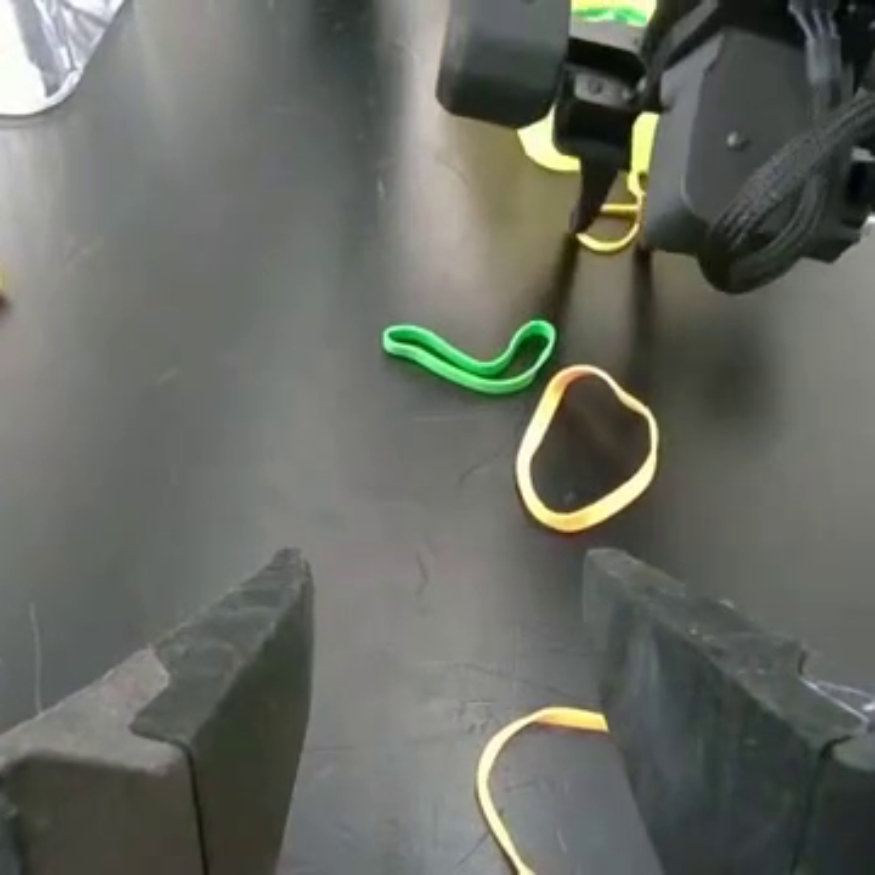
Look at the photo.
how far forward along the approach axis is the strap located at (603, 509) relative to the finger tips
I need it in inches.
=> About 5.9 inches along the axis.
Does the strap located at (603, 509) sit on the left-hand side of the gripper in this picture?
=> no
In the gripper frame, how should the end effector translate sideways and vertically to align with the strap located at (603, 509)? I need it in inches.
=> It's 2.6 inches to the right and 2.2 inches down in the gripper's frame.
